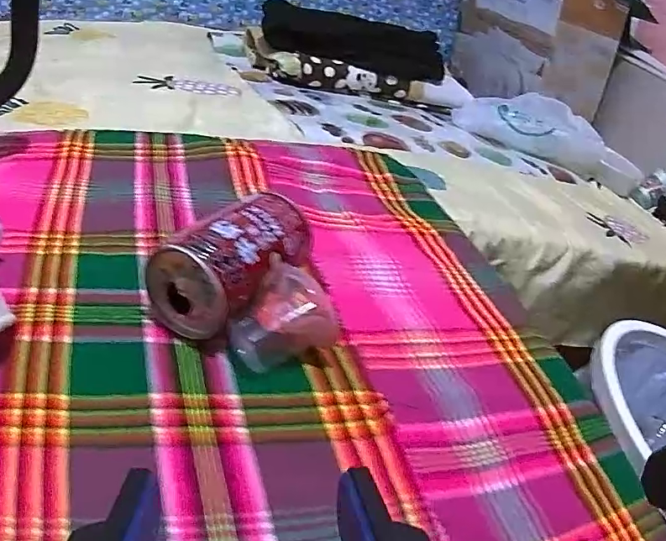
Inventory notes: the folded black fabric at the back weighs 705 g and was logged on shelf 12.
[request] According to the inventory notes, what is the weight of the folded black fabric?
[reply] The notes give its weight as 705 g.
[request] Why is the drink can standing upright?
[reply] It isn't; it's lying on its side.
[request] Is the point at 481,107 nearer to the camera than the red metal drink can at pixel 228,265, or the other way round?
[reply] The red metal drink can at pixel 228,265.
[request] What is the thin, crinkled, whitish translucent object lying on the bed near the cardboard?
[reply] It is a plastic bag.
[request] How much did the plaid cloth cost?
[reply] The photo doesn't show what the cloth cost, so I can't tell.
